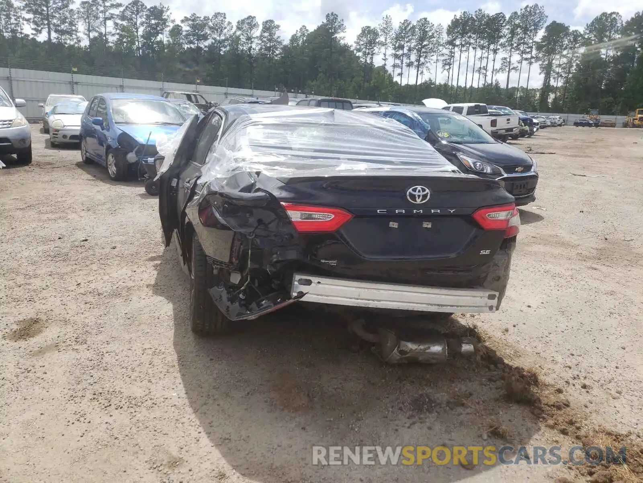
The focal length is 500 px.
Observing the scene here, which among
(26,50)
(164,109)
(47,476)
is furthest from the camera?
(26,50)

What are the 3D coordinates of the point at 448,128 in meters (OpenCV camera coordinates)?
(2.16, -1.92, 8.58)

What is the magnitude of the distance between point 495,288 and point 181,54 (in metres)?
71.2

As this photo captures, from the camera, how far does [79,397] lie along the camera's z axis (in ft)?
9.20

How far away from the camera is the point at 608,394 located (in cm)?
302

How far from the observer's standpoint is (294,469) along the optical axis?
2.30 meters

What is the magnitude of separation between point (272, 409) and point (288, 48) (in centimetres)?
7905

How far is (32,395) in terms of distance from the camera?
9.21ft

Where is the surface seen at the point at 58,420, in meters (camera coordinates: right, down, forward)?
(-1.35, 0.92, 2.60)

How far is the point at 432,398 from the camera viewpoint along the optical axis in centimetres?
286

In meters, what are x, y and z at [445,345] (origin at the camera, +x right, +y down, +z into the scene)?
(0.75, 0.63, 3.05)

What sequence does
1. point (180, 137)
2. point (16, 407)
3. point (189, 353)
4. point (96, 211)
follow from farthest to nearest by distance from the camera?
1. point (96, 211)
2. point (180, 137)
3. point (189, 353)
4. point (16, 407)

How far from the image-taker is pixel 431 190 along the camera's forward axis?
2.74 meters

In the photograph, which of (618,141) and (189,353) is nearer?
(189,353)

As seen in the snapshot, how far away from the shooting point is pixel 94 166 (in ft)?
35.3

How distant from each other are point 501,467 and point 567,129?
52.3m

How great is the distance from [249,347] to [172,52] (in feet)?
232

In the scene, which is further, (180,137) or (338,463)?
(180,137)

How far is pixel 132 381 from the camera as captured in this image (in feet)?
9.73

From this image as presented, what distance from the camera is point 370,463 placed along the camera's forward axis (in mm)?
2367

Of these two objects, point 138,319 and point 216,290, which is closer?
point 216,290

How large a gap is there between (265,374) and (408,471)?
1.06m

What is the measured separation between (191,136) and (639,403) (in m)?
3.85
